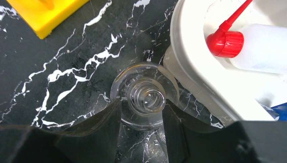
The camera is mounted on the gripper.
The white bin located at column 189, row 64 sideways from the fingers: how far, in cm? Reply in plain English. The arm's lateral step to align the jaws with the white bin located at column 189, row 64 is 2.9 cm to the right.
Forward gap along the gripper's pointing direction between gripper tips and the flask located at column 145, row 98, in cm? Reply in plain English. The along-axis distance from the fingertips to the flask located at column 145, row 98 works out to 0.6 cm.
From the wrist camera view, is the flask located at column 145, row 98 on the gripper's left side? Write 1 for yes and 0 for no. 0
